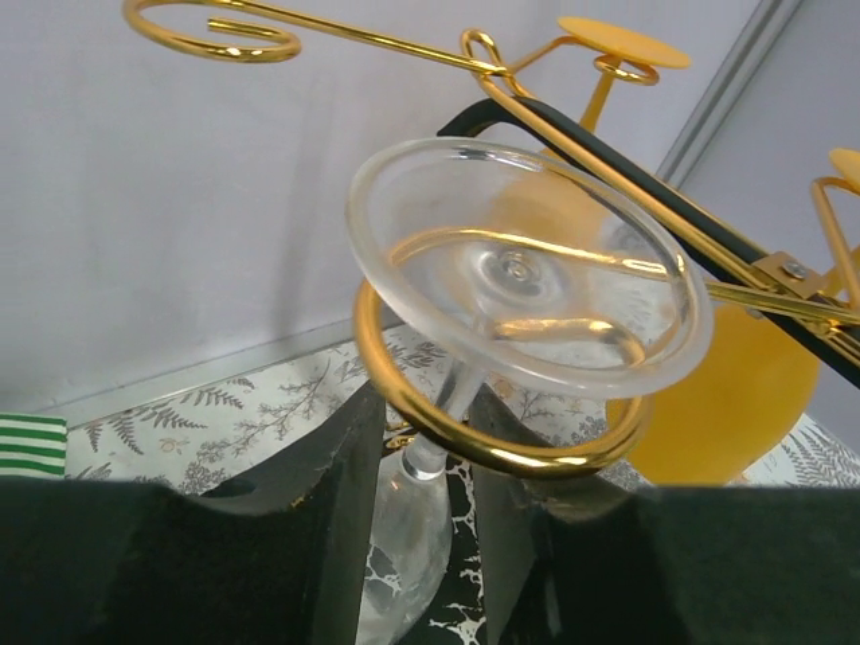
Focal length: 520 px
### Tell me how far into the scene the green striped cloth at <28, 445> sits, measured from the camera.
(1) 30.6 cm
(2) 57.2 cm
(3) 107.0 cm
(1) 30.6 cm

